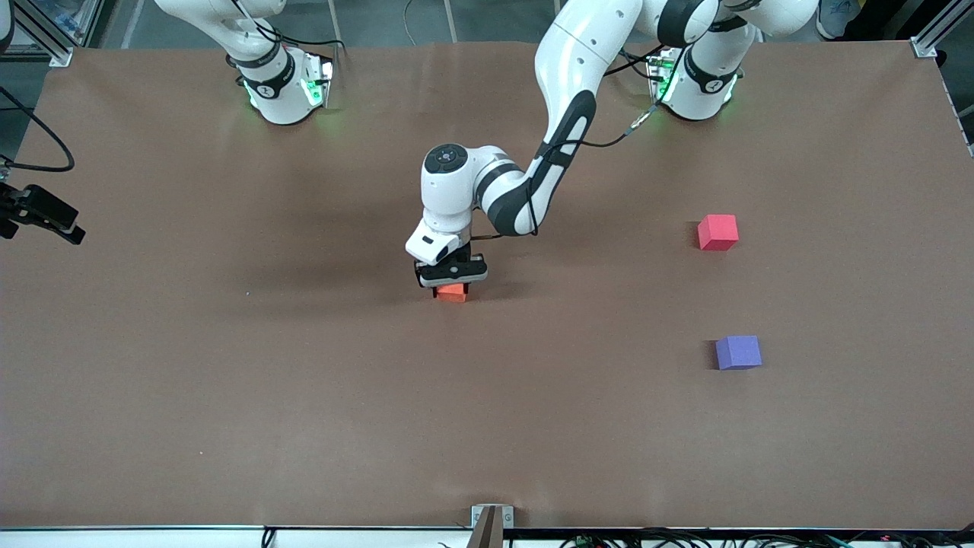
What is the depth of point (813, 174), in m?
1.219
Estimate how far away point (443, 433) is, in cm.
101.8
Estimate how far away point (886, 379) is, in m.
1.038
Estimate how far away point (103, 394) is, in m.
1.057
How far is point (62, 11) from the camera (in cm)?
234.7
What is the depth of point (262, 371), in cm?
107.2
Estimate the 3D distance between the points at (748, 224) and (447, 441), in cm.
83.9
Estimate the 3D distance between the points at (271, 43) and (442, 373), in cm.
81.8
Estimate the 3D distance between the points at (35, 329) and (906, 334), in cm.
189.3
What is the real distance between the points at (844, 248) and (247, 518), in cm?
139.9
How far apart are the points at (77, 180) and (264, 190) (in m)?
0.470
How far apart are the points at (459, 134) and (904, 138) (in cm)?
110.9
